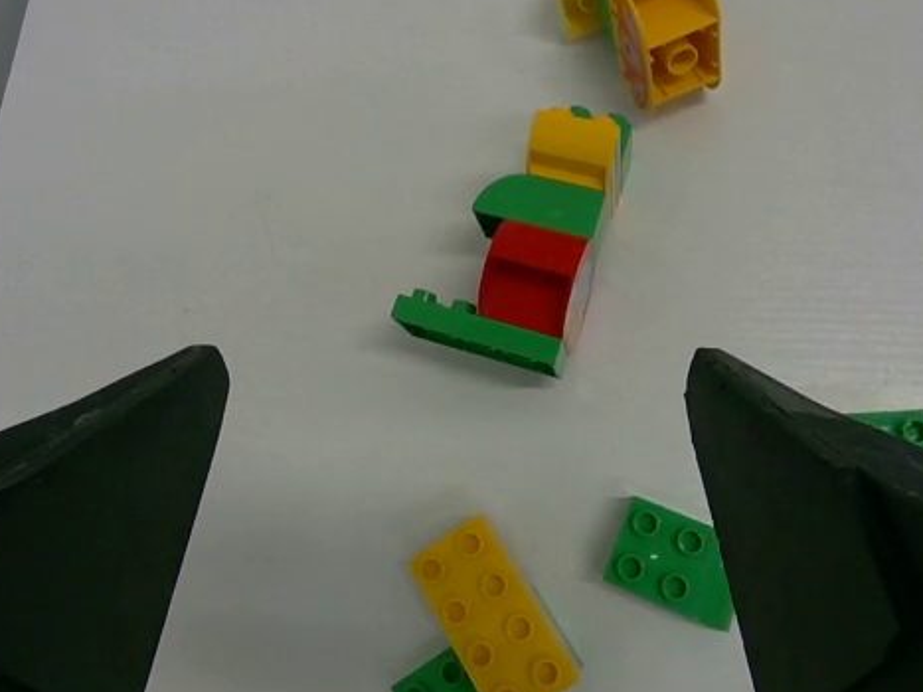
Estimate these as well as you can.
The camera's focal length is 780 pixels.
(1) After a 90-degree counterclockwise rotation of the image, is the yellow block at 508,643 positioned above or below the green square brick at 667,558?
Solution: Below.
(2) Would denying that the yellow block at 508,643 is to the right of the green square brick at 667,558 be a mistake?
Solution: No.
